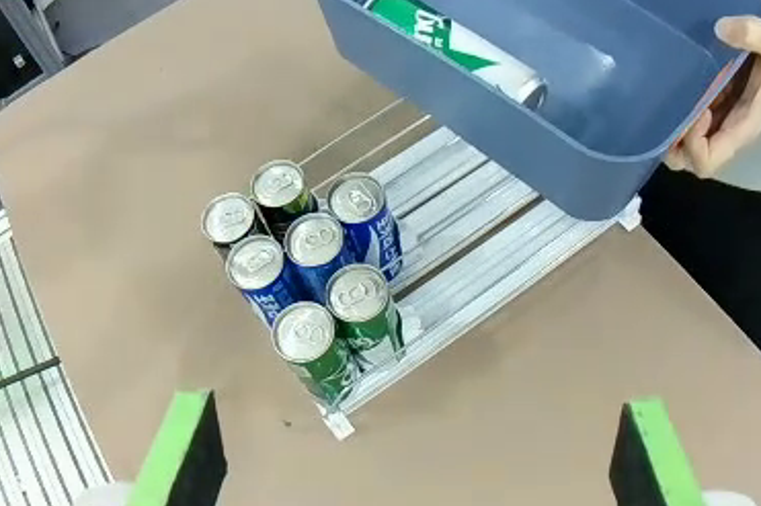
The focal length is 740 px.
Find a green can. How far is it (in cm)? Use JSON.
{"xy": [308, 343], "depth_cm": 57.8}
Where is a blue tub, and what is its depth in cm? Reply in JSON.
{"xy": [608, 1], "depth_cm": 55.2}
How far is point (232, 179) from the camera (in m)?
0.841
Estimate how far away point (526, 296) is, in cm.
72.4
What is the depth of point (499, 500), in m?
0.627
